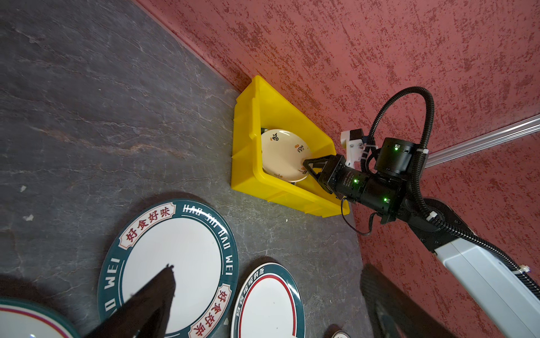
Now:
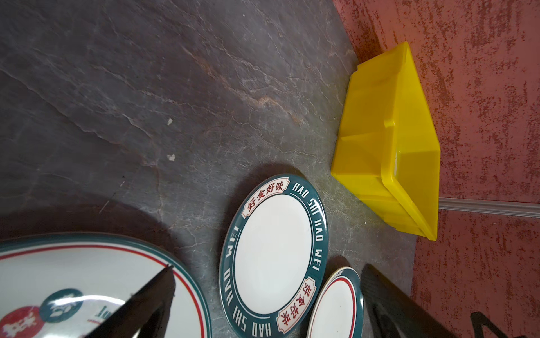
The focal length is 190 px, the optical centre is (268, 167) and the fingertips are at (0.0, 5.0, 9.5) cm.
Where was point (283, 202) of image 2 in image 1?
[176, 224]
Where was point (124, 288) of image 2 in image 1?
out of view
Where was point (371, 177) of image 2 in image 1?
[252, 179]
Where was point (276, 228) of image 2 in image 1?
[172, 249]
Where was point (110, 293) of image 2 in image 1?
out of view
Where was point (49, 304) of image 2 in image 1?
out of view
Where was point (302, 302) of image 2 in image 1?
[218, 309]
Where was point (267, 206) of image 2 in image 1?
[156, 232]
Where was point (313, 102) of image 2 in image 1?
[196, 137]
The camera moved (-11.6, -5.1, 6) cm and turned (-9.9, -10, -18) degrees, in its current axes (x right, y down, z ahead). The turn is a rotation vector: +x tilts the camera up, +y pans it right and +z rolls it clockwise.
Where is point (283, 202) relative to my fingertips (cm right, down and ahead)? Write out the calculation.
In image 1: (176, 224)
Lens distortion: small
Without the rotation = (176, 224) rotated by (9.9, 10, 18) degrees = (208, 164)
Disparity in x = 208 - 283 = -75 px
Pixels from centre = 208 - 268 = -60 px
Depth = (focal length × move right - pixels from centre × move ahead) / disparity = (190 × (-11.6) - (-60) × 6) / (-75) = (-2204 - (-360)) / (-75) = -1844 / (-75) = 24.6 cm
Right of the camera ≈ 2.0 cm
Down from the camera ≈ 4.2 cm
Offset = (right, down, depth) - fingertips = (2.0, 4.2, 24.6) - (0.0, 5.0, 9.5) = (2.0, -0.8, 15.1) cm
Between the fingers? no
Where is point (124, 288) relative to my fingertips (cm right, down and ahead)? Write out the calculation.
In image 1: out of view, so can't triangulate
Depth by eye ≈ 13.4 cm
Right of the camera ≈ -10.2 cm
Down from the camera ≈ 8.0 cm
Offset = (right, down, depth) - fingertips = (-10.2, 8.0, 13.4) - (0.0, 5.0, 9.5) = (-10.2, 3.0, 3.9) cm
Between the fingers? no
